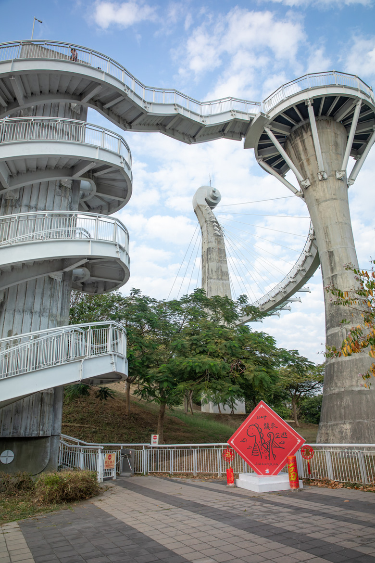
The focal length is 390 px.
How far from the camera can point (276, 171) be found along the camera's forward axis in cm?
2869

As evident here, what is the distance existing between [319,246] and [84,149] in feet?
45.3

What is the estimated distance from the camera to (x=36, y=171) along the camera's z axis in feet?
48.9

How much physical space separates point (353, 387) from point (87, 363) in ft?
41.4

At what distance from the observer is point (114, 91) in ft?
56.8

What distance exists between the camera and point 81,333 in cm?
1318

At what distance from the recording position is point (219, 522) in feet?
23.7

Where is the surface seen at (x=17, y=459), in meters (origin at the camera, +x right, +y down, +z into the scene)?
(-5.78, 6.04, 13.16)

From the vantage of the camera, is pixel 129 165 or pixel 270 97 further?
pixel 270 97

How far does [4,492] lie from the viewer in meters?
11.1

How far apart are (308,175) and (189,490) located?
1852cm

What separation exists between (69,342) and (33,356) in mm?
1200

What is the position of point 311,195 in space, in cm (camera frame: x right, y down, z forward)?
(725, -503, 2258)

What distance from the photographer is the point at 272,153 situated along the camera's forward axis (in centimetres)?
2772

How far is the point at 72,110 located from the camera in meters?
17.4

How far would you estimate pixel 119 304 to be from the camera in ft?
69.3

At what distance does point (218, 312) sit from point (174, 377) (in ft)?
18.9

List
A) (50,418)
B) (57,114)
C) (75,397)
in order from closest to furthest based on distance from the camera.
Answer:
(50,418) < (57,114) < (75,397)

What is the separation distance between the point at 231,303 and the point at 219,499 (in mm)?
13266

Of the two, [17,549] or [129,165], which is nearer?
[17,549]

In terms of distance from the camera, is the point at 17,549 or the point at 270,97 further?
the point at 270,97

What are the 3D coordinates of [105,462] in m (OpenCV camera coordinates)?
(-2.86, 6.27, 13.44)

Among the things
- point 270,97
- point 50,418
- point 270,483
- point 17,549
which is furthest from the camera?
point 270,97
